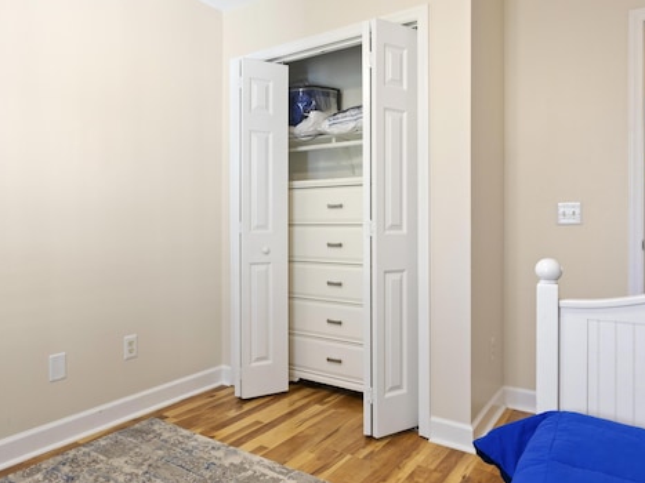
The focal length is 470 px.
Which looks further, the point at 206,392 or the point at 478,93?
the point at 206,392

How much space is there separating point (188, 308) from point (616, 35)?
2801 mm

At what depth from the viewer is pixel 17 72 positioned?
6.65 ft

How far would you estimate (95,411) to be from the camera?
2378 millimetres

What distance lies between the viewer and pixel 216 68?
3021 millimetres

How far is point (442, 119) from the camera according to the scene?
2.30 meters

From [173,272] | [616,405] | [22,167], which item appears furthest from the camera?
[173,272]

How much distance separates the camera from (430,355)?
93.1 inches

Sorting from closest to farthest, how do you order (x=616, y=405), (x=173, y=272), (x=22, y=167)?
1. (x=616, y=405)
2. (x=22, y=167)
3. (x=173, y=272)

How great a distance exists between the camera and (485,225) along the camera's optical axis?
8.08 ft

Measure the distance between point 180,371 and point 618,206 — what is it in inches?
103

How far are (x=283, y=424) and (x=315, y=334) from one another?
653 millimetres

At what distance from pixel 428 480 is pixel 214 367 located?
1.58 m

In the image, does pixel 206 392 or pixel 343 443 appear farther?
pixel 206 392

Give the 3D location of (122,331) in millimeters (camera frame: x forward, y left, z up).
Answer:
(2512, 1075, -484)

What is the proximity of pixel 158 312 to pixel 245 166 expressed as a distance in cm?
100

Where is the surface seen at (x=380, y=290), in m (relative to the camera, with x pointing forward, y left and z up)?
(2.34, -0.28, -0.24)

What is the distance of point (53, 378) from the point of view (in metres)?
2.20

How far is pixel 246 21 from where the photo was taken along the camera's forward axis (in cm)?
297

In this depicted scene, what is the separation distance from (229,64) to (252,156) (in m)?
0.68

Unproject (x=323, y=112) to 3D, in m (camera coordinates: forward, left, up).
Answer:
(3.14, -0.01, 0.86)

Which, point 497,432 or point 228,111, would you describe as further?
point 228,111

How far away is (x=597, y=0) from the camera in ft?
8.26
